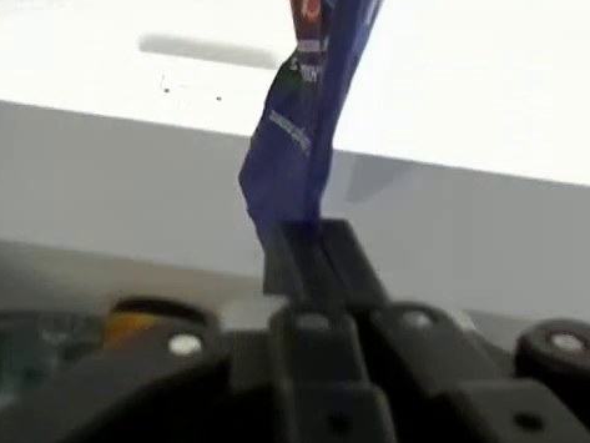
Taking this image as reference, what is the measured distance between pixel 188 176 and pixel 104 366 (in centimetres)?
23.7

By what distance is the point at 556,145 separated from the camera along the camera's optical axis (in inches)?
28.89

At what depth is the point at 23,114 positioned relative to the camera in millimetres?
346

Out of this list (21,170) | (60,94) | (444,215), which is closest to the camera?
(21,170)

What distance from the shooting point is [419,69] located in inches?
28.97

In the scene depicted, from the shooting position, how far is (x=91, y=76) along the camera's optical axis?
0.69m

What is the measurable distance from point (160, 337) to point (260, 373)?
0.01 metres

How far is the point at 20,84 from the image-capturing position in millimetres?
678

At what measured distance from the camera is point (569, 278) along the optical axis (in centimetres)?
37.3

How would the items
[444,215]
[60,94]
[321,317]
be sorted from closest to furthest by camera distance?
1. [321,317]
2. [444,215]
3. [60,94]

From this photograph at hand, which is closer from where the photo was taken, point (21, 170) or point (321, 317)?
point (321, 317)

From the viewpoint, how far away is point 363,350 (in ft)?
0.44

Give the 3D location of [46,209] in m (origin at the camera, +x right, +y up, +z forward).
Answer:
(-0.094, 0.005, 0.336)

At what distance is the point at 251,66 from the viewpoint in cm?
71.7

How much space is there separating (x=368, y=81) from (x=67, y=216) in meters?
0.43

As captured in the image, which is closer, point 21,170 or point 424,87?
point 21,170

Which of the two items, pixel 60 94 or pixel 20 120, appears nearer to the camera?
pixel 20 120

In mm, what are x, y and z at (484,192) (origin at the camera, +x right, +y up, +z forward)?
(73, 12, 378)

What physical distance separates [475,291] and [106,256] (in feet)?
0.46

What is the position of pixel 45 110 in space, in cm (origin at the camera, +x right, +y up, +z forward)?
(-9.8, 4.4, 34.8)

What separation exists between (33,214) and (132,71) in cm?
38.2

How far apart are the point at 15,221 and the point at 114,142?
0.05m

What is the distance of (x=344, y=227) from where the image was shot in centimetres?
16.7
